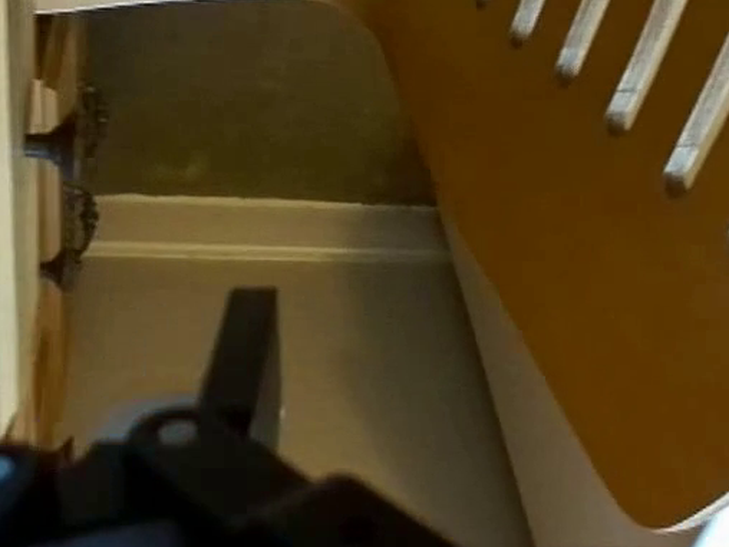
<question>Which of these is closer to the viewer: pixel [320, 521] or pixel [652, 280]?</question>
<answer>Pixel [320, 521].</answer>
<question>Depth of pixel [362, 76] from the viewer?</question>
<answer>I'd estimate 1.168 meters.</answer>
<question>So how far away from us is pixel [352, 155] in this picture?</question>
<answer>Pixel [352, 155] sits about 1.237 meters away.</answer>
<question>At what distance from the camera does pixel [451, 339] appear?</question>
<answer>Close to 1.187 meters.</answer>
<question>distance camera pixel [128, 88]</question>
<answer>Somewhere near 1.136 meters.</answer>
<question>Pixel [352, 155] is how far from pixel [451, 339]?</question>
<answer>I'd say 0.245 meters.</answer>
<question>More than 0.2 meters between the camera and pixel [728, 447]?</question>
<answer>Yes.</answer>
